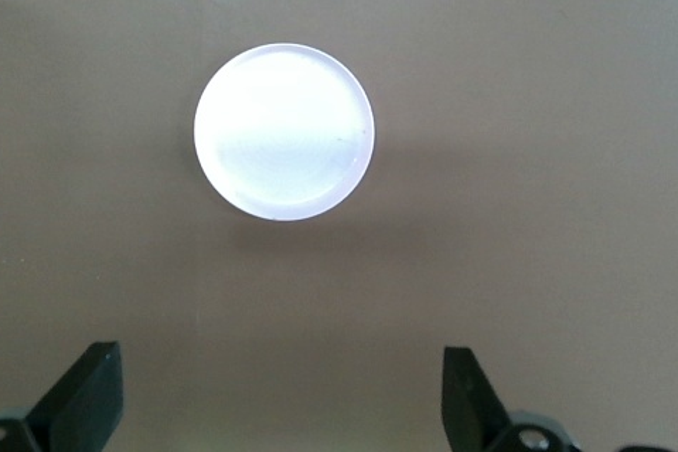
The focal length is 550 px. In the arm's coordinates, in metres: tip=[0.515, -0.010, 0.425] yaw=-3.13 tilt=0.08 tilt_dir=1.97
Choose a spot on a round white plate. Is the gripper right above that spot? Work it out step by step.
Round white plate: at (283, 121)
Going straight down, the gripper lands at: (297, 141)
Error right in the picture ~ -0.014 m
Error up in the picture ~ 0.022 m
Picture right, in the arm's axes = (cos(yaw), sin(yaw)) = (cos(-3.13), sin(-3.13)) = (-1.000, -0.012)
Picture up, in the arm's axes = (-sin(yaw), cos(yaw)) = (0.012, -1.000)
Move = error right * picture right + error up * picture up = -0.014 * (-1.000, -0.012) + 0.022 * (0.012, -1.000) = (0.014, -0.022) m
Target = tip + move = (0.515, -0.010) + (0.014, -0.022) = (0.529, -0.032) m
Distance to move = sqrt(0.014**2 + (-0.022)**2) = 0.026 m
Lined up (within 0.02 m)? 0.026 >= 0.02, so no
